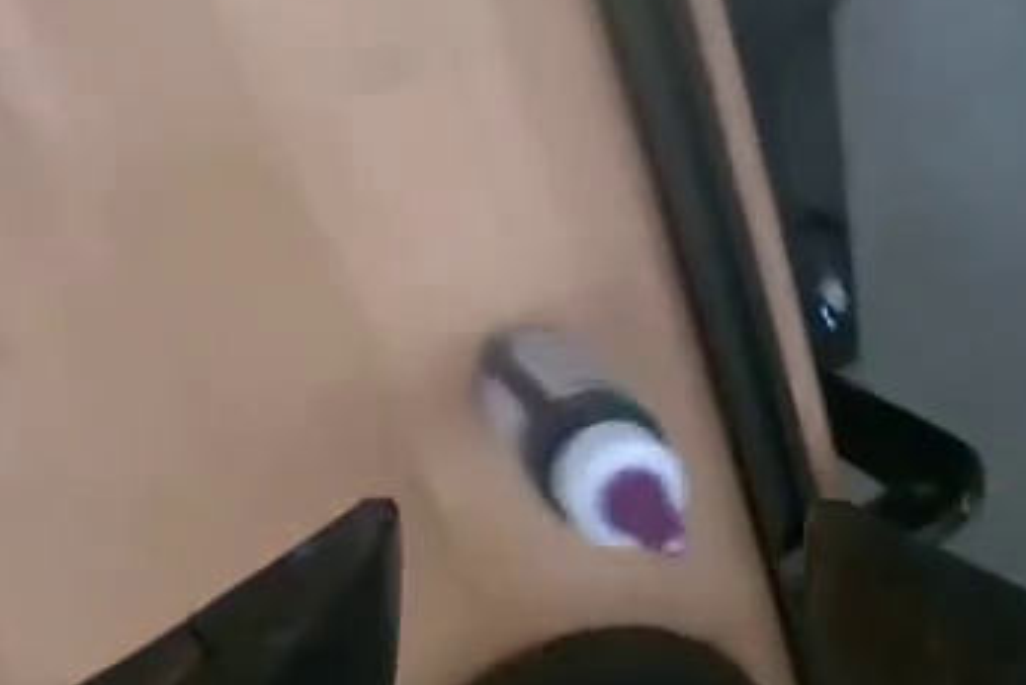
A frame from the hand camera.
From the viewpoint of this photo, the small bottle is 22 centimeters away.
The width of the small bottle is 3 centimeters.
